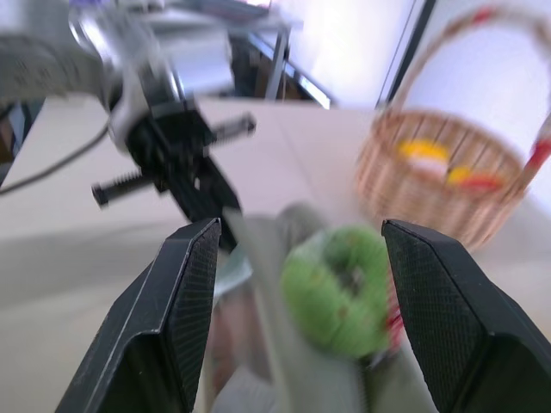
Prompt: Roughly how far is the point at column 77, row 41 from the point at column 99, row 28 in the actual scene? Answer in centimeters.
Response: 1.7 centimeters

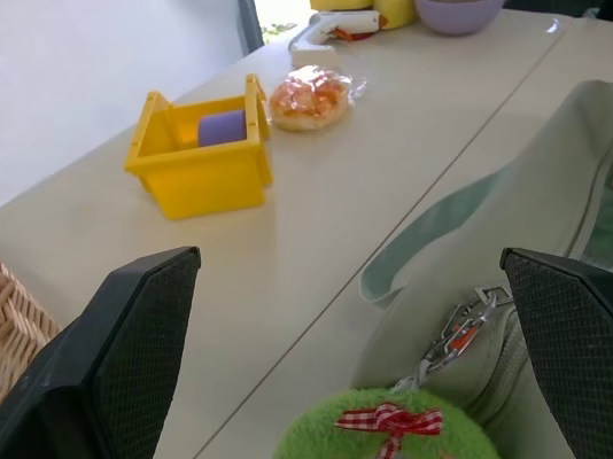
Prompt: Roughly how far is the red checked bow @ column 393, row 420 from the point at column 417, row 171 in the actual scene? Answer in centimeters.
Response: 32.8 centimeters

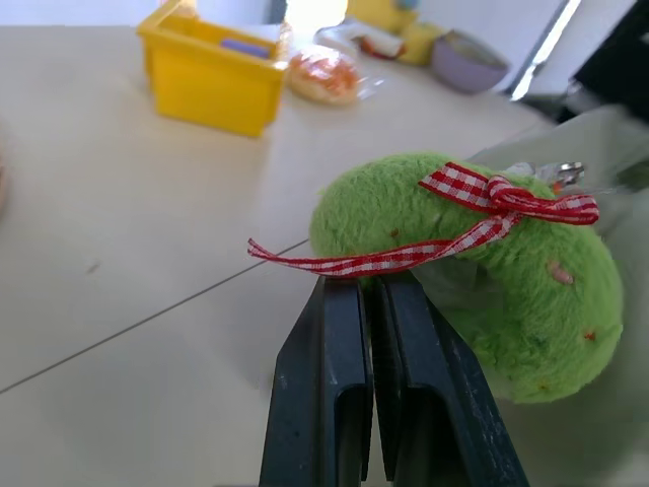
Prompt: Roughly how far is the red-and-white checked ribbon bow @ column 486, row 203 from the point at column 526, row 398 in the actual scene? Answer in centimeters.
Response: 4.5 centimeters

